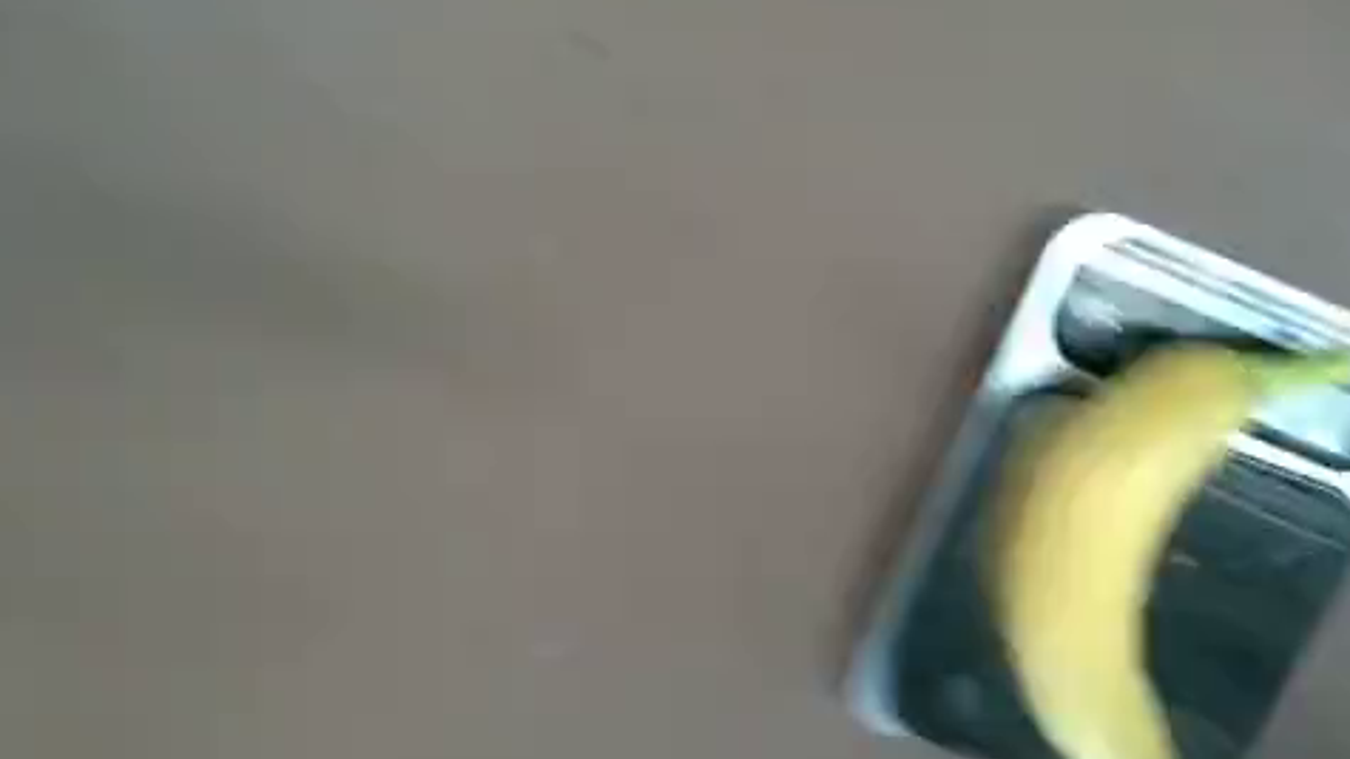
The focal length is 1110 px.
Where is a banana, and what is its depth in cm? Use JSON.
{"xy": [1092, 498], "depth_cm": 36.3}
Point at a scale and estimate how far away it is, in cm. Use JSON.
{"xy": [1263, 552], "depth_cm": 39.5}
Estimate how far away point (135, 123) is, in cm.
37.1
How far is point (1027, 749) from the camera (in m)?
0.42
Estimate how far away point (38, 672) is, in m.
0.43
